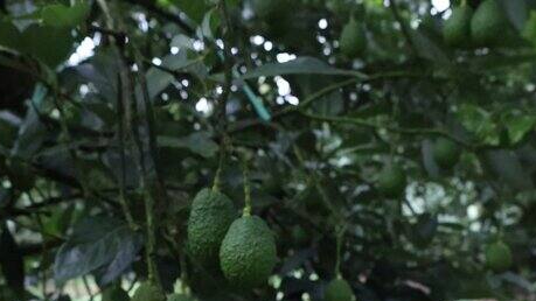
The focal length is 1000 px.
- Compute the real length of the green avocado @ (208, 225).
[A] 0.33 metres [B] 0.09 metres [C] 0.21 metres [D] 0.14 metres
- [B] 0.09 metres
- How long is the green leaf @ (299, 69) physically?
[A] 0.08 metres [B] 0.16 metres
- [B] 0.16 metres
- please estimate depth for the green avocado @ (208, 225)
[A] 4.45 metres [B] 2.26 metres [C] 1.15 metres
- [C] 1.15 metres
